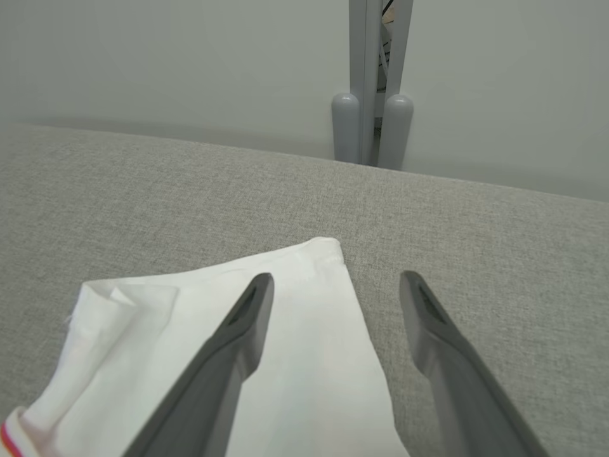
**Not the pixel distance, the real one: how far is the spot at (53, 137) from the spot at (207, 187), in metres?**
0.168m.

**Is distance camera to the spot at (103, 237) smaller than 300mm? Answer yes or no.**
Yes.

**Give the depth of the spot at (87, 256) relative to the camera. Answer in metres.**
0.175m.

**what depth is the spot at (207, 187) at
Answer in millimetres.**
202mm.

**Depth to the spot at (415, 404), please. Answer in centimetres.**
11.1cm.

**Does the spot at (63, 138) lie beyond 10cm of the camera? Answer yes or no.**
Yes.

